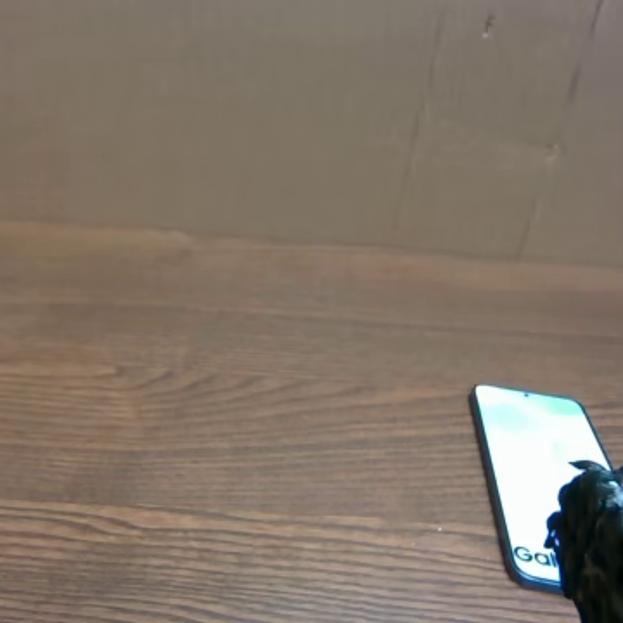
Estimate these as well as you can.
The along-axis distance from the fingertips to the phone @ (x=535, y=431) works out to 22.3 cm.
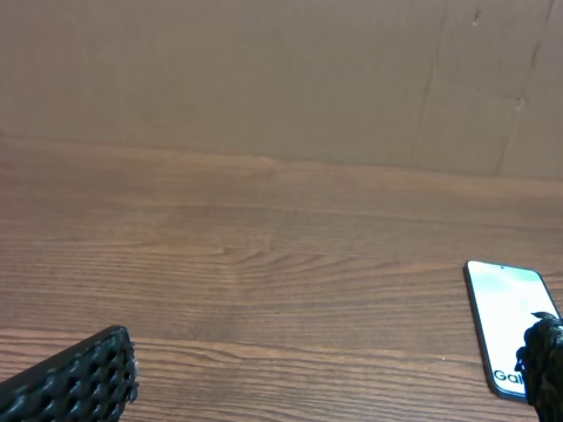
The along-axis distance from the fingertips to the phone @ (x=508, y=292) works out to 22.3 cm.
